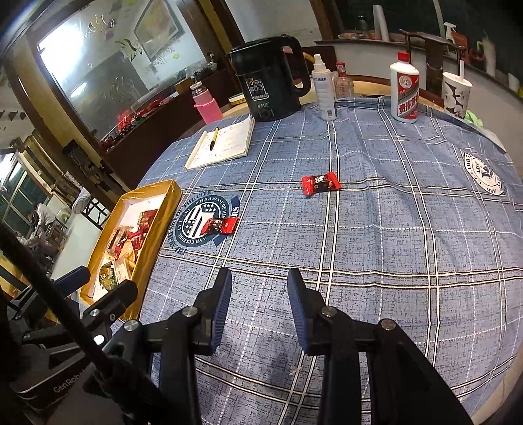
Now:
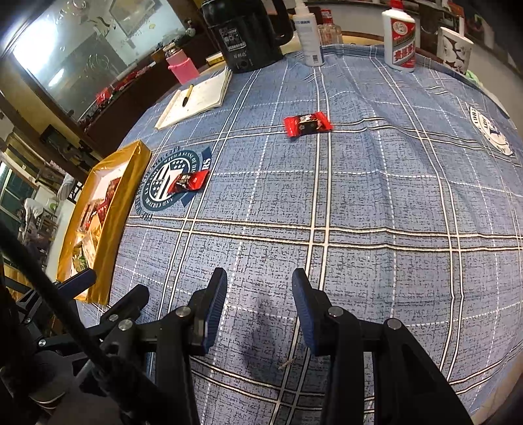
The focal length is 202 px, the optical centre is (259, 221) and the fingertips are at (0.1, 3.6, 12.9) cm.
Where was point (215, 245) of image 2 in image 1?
[244, 280]
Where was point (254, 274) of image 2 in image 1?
[274, 303]
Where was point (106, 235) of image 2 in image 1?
[142, 262]
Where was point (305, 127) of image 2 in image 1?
[318, 186]
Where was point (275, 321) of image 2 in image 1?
[289, 339]
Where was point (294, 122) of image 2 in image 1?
[310, 181]
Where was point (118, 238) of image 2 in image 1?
[151, 266]
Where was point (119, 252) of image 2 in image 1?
[152, 278]
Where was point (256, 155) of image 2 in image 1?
[278, 208]
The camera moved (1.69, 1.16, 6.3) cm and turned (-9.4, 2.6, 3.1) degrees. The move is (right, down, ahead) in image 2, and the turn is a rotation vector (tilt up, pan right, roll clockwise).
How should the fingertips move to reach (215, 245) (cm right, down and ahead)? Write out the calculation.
Match in image 1: (244, 280)
Lens distortion: small
Without the rotation = (244, 280) rotated by (9.4, -2.6, -3.1) degrees = (238, 246)
Disparity in x = 238 - 215 = 23 px
Pixels from centre = 238 - 259 = -21 px
Depth = (focal length * move right - pixels from centre * move ahead) / disparity = (202 * 1.69 - (-21) * 6.3) / 23 = (341.38 - (-132.3)) / 23 = 473.68 / 23 = 20.6 cm
Right of the camera = (x - centre x) * depth / focal length = (215 - 259) * 20.6 / 202 = -4.5 cm
Down from the camera = (y - centre y) * depth / focal length = (245 - 221) * 20.6 / 202 = 2.4 cm
Offset = (right, down, depth) - fingertips = (-4.5, 2.4, 20.6) - (0.1, 3.6, 12.9) = (-4.6, -1.2, 7.7) cm
Between the fingers? no
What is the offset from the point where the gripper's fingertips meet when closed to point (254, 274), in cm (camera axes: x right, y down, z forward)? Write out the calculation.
Match in image 1: (274, 303)
Lens distortion: too large to triangulate
Depth by eye ≈ 18.6 cm
Right of the camera = (x - centre x) * depth / focal length = (254 - 259) * 18.6 / 202 = -0.5 cm
Down from the camera = (y - centre y) * depth / focal length = (274 - 221) * 18.6 / 202 = 4.9 cm
Offset = (right, down, depth) - fingertips = (-0.5, 4.9, 18.6) - (0.1, 3.6, 12.9) = (-0.6, 1.3, 5.7) cm
Between the fingers? no
